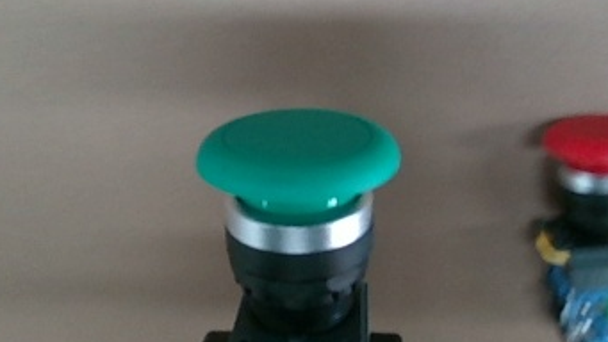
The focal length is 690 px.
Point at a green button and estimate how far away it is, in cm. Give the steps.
Position in the image: (298, 166)
Edge pixels: (197, 166), (398, 166)
Size in the image = 398 − 197 = 201 px
True size ≈ 4.0 cm
Depth = focal length × true size ÷ size in the image = 690 × 4.0 ÷ 201 = 13.7 cm
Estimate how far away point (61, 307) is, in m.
0.259
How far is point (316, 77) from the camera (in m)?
0.241
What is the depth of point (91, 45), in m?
0.238
